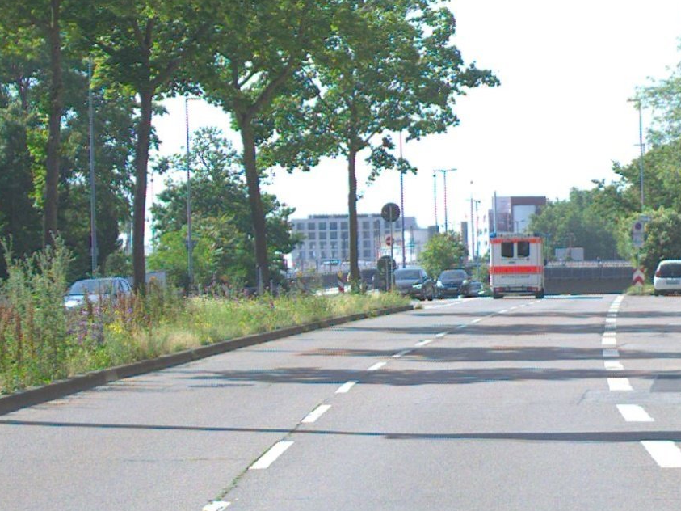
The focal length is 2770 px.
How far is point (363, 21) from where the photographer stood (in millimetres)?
63557

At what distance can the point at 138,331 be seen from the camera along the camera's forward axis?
1530 inches

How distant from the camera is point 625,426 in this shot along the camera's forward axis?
25.9 meters

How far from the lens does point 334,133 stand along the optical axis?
79717 mm

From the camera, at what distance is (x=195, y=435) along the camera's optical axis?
25012 mm

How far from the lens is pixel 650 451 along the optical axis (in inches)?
885

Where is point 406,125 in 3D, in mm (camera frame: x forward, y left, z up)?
(78211, -1873, 3648)

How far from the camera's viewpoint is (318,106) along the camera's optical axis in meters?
77.9

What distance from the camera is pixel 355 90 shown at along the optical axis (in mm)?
77745

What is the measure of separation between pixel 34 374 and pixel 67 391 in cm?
48

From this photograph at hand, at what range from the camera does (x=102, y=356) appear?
35843 millimetres

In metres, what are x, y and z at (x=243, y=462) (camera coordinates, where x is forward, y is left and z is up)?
(21.59, 0.75, -1.60)

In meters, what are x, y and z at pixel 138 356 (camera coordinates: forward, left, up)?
(38.36, 2.80, -1.40)
